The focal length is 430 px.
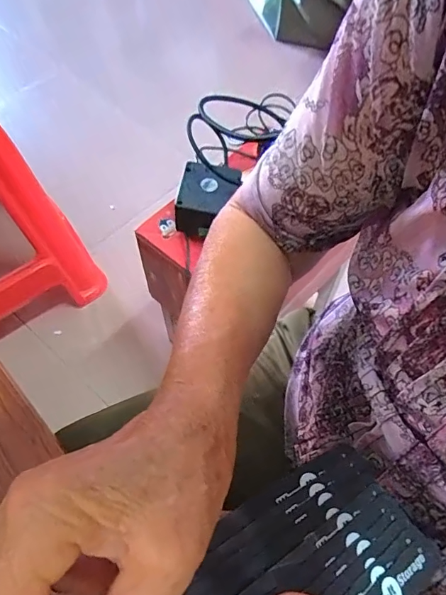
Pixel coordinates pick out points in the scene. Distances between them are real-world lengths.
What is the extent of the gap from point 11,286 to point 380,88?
0.762 m

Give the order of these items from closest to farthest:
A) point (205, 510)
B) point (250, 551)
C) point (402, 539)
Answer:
1. point (205, 510)
2. point (250, 551)
3. point (402, 539)

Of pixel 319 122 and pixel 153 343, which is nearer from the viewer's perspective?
pixel 319 122

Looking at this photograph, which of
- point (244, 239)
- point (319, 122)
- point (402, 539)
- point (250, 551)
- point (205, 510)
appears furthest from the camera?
point (244, 239)

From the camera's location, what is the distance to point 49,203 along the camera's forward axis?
87.7 centimetres

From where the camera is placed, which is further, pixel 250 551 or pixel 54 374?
pixel 54 374

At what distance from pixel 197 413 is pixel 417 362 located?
0.419 feet

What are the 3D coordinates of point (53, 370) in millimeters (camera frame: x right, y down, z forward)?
(-345, 159, 861)

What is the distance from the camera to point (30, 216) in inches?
32.20

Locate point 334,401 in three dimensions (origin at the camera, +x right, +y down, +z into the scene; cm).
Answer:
(8.3, 8.1, 31.1)

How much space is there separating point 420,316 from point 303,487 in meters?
0.109

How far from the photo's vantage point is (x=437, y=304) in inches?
8.52

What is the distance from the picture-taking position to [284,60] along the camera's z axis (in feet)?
5.059

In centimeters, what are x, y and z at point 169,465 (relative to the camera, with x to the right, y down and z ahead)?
(-1.9, 6.1, 14.3)

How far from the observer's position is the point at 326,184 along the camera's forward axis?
25.7cm

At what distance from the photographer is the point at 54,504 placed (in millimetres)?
123

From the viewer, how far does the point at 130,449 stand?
14.8cm

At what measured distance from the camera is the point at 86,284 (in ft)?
3.148

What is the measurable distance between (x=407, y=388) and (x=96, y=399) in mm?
786

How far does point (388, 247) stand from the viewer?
253 millimetres

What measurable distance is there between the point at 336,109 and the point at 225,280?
10.4 centimetres

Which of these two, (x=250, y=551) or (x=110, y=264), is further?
(x=110, y=264)

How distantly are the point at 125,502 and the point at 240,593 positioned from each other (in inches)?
3.20
